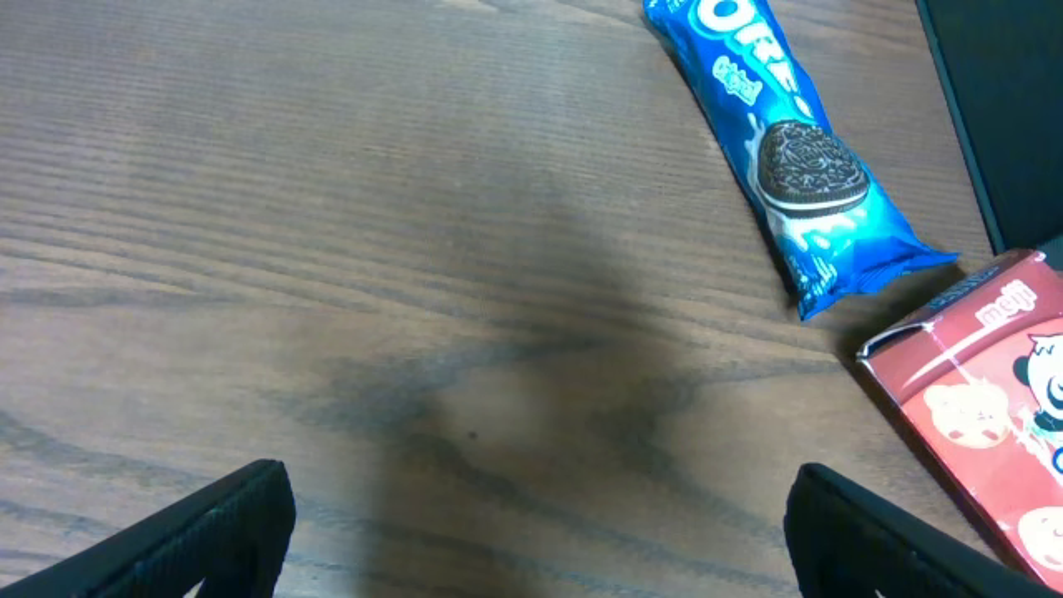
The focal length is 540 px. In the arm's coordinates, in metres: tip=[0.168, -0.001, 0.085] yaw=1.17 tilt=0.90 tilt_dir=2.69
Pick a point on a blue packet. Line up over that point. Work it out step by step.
Blue packet: at (842, 235)
Where the gripper would land: (513, 521)
Gap right in the picture ≈ 0.118 m
Gap up in the picture ≈ 0.097 m
Picture right, in the arm's axes = (cos(yaw), sin(yaw)) = (cos(1.17), sin(1.17)) = (0.390, 0.921)
Picture up, in the arm's axes = (-sin(yaw), cos(yaw)) = (-0.921, 0.390)
Move = gap right * picture right + gap up * picture up = 0.118 * (0.390, 0.921) + 0.097 * (-0.921, 0.390) = (-0.043, 0.147) m
Target = tip + move = (0.168, -0.001) + (-0.043, 0.147) = (0.125, 0.146) m
Distance to move = sqrt((-0.043)^2 + 0.147^2) = 0.153 m
Lined up before the move (within 0.02 m)? 0.153 >= 0.02, so no
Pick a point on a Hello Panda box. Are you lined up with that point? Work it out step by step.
Hello Panda box: at (965, 362)
Where the gripper would land: (513, 521)
Gap right in the picture ≈ 0.146 m
Gap up in the picture ≈ 0.048 m
Picture right, in the arm's axes = (cos(yaw), sin(yaw)) = (cos(1.17), sin(1.17)) = (0.390, 0.921)
Picture up, in the arm's axes = (-sin(yaw), cos(yaw)) = (-0.921, 0.390)
Move = gap right * picture right + gap up * picture up = 0.146 * (0.390, 0.921) + 0.048 * (-0.921, 0.390) = (0.013, 0.153) m
Target = tip + move = (0.168, -0.001) + (0.013, 0.153) = (0.181, 0.152) m
Distance to move = sqrt(0.013^2 + 0.153^2) = 0.154 m
Lined up (within 0.02 m)? 0.154 >= 0.02, so no
